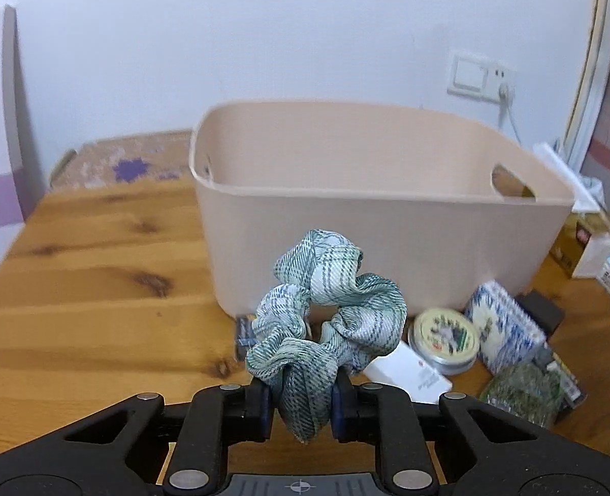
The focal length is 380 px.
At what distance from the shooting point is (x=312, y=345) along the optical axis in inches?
4.79

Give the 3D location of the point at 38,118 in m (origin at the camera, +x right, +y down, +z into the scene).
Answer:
(-0.484, -0.249, 0.540)

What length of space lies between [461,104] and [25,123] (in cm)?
85.2

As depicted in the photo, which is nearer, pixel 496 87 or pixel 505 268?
pixel 505 268

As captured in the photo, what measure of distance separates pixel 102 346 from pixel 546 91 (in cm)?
95.4

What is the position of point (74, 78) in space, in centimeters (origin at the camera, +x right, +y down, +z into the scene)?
(-39.4, -30.4, 52.1)

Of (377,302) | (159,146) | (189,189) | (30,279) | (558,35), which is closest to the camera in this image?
(377,302)

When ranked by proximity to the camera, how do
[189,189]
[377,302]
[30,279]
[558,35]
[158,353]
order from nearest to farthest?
[377,302]
[158,353]
[30,279]
[189,189]
[558,35]

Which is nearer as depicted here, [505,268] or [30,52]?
[505,268]

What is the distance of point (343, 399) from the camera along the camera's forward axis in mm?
105

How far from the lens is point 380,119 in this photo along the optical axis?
0.385 meters

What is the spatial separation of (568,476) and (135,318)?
0.294m

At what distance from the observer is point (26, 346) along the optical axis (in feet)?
0.783

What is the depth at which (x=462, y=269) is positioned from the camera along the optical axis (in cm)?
25.2

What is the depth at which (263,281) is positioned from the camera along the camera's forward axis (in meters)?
0.242

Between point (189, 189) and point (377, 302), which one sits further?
point (189, 189)

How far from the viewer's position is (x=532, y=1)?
0.565 meters

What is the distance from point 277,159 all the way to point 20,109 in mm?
533

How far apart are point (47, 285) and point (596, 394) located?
0.503 m

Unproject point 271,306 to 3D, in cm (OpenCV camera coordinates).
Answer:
(-1.2, 2.1, 13.5)

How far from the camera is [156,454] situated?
79 mm

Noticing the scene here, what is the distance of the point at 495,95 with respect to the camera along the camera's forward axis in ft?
2.263

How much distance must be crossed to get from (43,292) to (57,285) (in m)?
0.015
